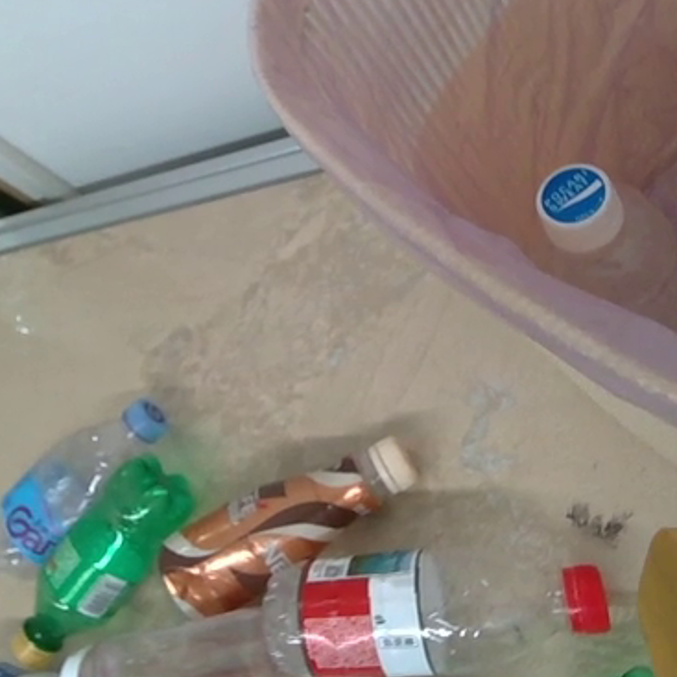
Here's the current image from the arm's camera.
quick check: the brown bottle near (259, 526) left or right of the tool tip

Left

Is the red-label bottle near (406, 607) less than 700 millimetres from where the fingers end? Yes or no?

Yes

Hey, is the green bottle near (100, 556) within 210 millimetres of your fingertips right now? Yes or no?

No

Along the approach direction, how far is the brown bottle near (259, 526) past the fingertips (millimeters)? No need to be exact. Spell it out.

Two hundred fifty-one millimetres

